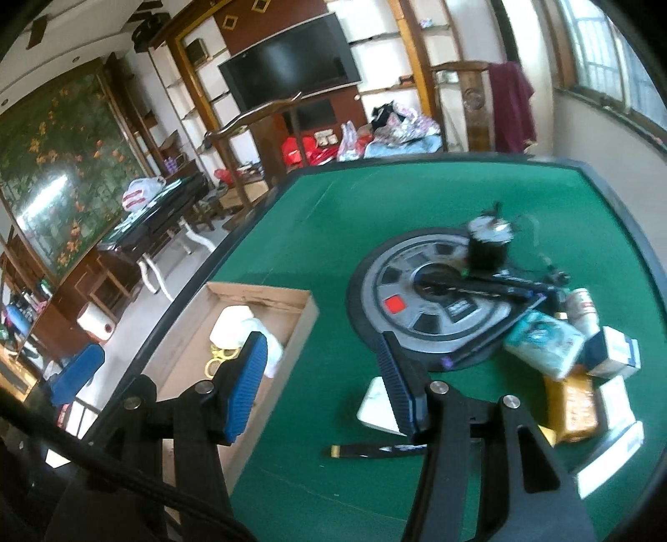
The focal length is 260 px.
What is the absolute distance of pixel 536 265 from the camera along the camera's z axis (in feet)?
0.811

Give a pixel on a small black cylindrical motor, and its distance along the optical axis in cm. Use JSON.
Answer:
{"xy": [488, 246], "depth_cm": 24.8}

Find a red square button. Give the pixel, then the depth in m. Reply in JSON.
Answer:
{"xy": [395, 304], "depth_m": 0.289}

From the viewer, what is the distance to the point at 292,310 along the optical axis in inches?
12.87

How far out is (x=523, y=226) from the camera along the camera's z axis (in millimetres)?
300

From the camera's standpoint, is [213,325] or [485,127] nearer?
[213,325]

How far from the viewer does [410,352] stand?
0.788 feet

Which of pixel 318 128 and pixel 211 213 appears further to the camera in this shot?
pixel 211 213

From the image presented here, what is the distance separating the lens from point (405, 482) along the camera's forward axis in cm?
15.2

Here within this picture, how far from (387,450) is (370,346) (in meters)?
0.112

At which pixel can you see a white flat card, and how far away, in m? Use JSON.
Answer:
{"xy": [377, 405], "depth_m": 0.190}

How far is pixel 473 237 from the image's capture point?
25.8 cm

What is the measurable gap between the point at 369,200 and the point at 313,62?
1888 mm

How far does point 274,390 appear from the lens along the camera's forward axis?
248mm

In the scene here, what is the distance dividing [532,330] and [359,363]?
180mm

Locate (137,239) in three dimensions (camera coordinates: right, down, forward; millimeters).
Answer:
(-1123, -222, 1277)

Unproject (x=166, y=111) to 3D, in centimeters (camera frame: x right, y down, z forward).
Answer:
(-193.0, -204.2, 228.4)

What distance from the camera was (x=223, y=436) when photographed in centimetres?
6.0

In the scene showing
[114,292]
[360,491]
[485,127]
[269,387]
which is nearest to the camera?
[360,491]

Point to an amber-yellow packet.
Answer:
(571, 407)

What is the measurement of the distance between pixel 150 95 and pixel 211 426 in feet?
12.470
